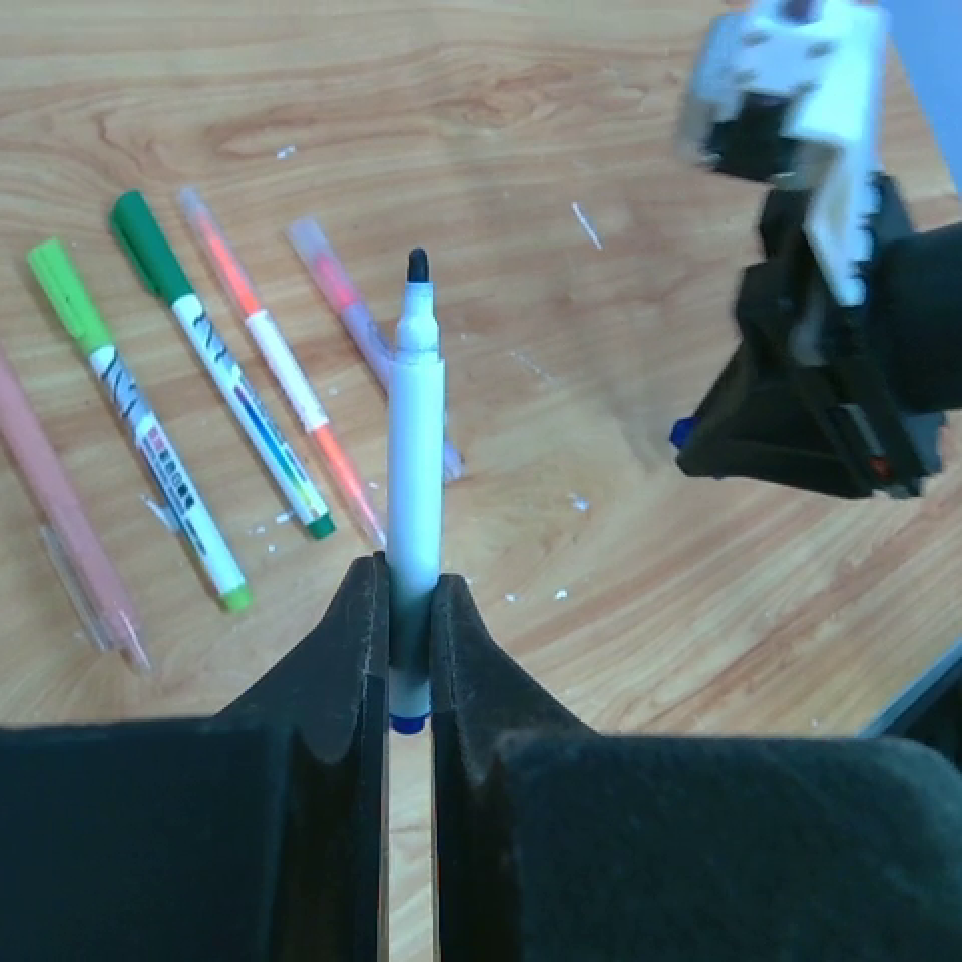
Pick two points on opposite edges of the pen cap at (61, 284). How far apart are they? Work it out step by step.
Physical size ≈ 3.8 cm
Opposite edges: (41, 245), (95, 348)
Apparent size = √((95 - 41)² + (348 - 245)²) = 116 px
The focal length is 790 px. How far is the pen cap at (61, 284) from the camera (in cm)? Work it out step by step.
Distance from the camera = focal length · physical size / apparent size = 790 · 3.8 / 116 = 25.9 cm
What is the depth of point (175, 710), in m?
0.258
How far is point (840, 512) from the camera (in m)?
0.436
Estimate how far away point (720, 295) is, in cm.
42.7
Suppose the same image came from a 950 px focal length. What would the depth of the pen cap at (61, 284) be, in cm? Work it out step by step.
Distance from the camera = focal length · physical size / apparent size = 950 · 3.8 / 116 = 31.1 cm
